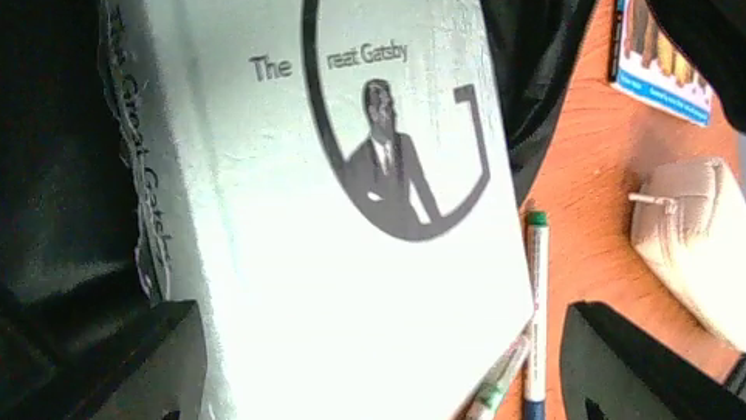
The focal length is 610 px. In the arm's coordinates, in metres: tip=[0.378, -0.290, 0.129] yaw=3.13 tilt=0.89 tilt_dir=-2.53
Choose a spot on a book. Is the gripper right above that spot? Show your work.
Book: pixel (304, 84)
Going straight down, the gripper lands at: (228, 290)
Gap right in the picture ~ 0.024 m
Gap up in the picture ~ 0.046 m
Picture right, in the arm's axes = (cos(yaw), sin(yaw)) = (cos(3.13), sin(3.13)) = (-1.000, 0.012)
Picture up, in the arm's axes = (-sin(yaw), cos(yaw)) = (-0.012, -1.000)
Move = gap right * picture right + gap up * picture up = 0.024 * (-1.000, 0.012) + 0.046 * (-0.012, -1.000) = (-0.025, -0.046) m
Target = tip + move = (0.378, -0.290) + (-0.025, -0.046) = (0.353, -0.336) m
Length of the move = sqrt((-0.025)**2 + (-0.046)**2) = 0.052 m
Lined up (within 0.02 m)? 0.052 >= 0.02, so no
